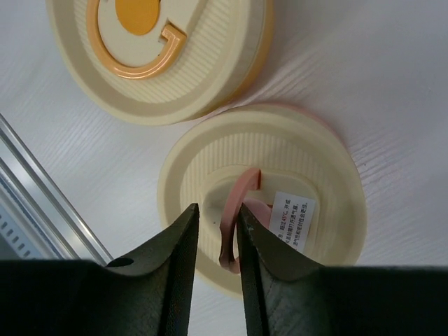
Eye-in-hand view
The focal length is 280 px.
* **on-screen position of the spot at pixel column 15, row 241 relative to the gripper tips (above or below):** Below
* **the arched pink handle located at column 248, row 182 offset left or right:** Right: 1.5 cm
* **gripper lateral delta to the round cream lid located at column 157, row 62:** Left: 2.9 cm
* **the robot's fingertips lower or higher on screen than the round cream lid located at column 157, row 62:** Lower
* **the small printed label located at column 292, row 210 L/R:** Right
